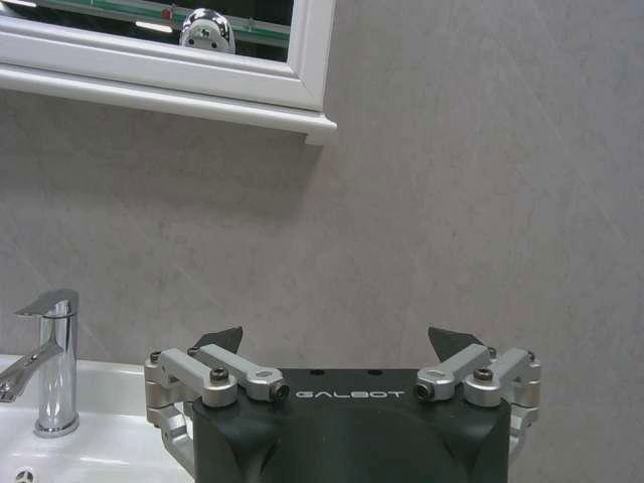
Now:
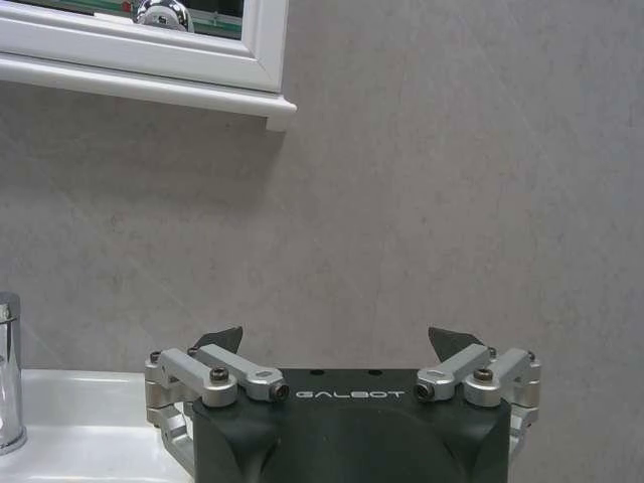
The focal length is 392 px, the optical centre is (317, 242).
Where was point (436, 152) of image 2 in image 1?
[469, 167]
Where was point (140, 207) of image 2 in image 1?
[185, 214]
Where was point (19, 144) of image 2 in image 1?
[81, 154]
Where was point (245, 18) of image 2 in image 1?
[291, 43]
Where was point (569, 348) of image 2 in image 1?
[599, 366]
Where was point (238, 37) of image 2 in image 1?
[284, 59]
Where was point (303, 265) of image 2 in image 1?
[336, 273]
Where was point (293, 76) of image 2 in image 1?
[333, 93]
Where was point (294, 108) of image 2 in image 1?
[334, 126]
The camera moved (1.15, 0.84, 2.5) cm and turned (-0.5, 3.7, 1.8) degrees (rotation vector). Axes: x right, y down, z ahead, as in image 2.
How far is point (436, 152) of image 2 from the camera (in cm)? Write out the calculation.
In image 1: (469, 167)
Lens distortion: small
With the camera's turn undone = (469, 167) rotated by (0.5, -3.7, -1.8) degrees = (438, 161)
Disparity in y = 161 - 152 = 9 px, too small to triangulate
Estimated depth ~ 57.4 cm
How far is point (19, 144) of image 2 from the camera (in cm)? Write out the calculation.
In image 1: (81, 154)
Lens distortion: small
With the camera's turn undone = (81, 154) rotated by (0.5, -3.7, -1.8) degrees = (42, 155)
Disparity in x = 42 - 19 = 23 px
Pixels from centre = 42 - 317 = -275 px
Depth = (focal length * move right - pixels from centre * move ahead) / disparity = (392 * 1.15 - (-275) * 2.5) / 23 = (450.8 - (-687.5)) / 23 = 1138.3 / 23 = 49.5 cm
